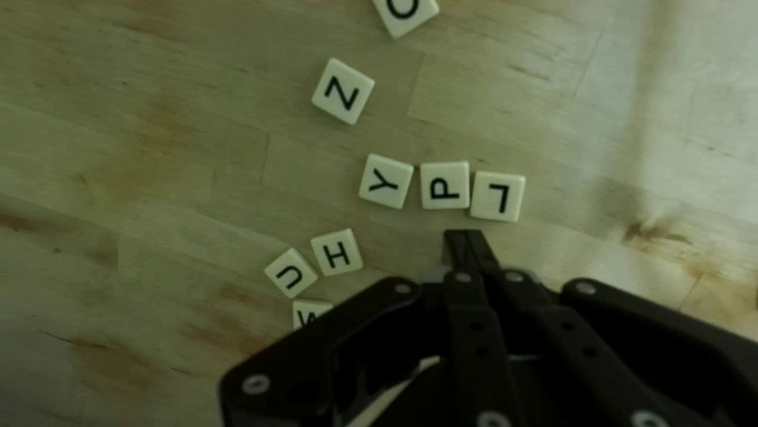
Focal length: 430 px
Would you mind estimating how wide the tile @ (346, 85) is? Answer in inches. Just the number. 0.7
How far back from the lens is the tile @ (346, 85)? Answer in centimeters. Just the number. 16.3
